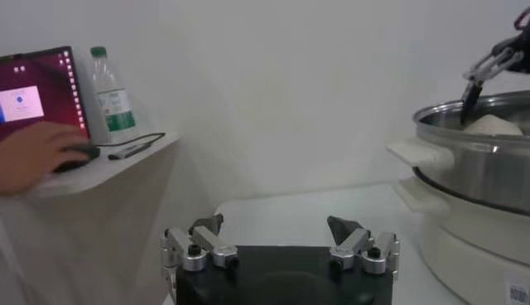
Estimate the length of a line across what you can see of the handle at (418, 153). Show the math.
True span ~ 7.9 cm
Edges: (392, 144), (452, 165)
Span in pixels = sqrt((452 - 392)**2 + (165 - 144)**2) = 64 px
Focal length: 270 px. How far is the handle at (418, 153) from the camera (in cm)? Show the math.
Distance = focal length * true span / span in pixels = 270 * 7.9 / 64 = 33.3 cm
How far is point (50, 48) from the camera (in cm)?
72.6
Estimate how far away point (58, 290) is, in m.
0.977
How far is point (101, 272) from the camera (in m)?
0.920
